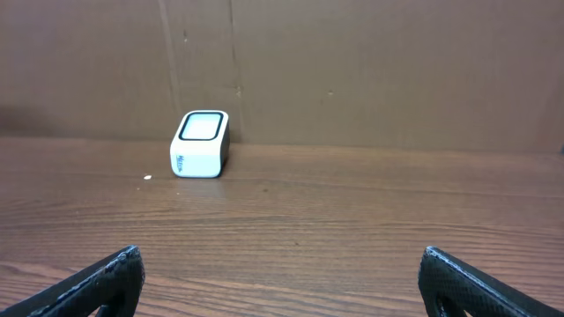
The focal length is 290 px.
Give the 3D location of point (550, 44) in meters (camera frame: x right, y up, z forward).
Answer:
(0.471, 0.197, 0.494)

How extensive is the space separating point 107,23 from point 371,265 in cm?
66.5

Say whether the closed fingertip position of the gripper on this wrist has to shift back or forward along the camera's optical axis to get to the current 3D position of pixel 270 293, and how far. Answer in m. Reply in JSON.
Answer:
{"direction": "forward", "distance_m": 0.199}

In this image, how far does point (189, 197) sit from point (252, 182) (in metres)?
0.107

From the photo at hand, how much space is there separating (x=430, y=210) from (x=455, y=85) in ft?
0.907

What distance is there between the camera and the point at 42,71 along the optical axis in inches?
25.74

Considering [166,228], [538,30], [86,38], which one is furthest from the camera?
[86,38]

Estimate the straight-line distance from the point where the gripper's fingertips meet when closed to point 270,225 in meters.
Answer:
0.303

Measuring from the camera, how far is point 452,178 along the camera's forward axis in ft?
1.616

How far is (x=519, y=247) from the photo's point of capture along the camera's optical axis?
0.341m

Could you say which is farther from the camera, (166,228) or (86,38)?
(86,38)

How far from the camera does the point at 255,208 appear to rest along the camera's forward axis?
0.428 m

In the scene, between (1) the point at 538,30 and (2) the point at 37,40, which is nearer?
(1) the point at 538,30

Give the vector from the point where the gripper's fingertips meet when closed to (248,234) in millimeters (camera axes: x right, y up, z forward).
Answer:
(-40, -67, 281)

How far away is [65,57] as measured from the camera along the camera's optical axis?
631 millimetres

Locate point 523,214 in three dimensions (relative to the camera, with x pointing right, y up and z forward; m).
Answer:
(0.343, -0.080, 0.399)

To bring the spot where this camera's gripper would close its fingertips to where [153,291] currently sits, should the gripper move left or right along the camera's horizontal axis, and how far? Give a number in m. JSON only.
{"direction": "left", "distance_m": 0.133}

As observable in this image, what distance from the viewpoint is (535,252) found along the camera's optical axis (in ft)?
1.099

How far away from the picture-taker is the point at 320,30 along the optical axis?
53.7cm

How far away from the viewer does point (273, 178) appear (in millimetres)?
507

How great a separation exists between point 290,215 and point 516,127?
0.499m

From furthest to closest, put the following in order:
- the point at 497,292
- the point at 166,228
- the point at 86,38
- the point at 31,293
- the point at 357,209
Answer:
the point at 86,38 → the point at 357,209 → the point at 166,228 → the point at 31,293 → the point at 497,292

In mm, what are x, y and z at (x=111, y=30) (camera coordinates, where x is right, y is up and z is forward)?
(-350, 265, 590)

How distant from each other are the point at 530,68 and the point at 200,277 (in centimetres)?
64.8

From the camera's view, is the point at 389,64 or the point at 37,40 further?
the point at 37,40

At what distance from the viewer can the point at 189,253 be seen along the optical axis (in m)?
0.347

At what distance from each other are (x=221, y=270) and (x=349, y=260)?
5.80 inches
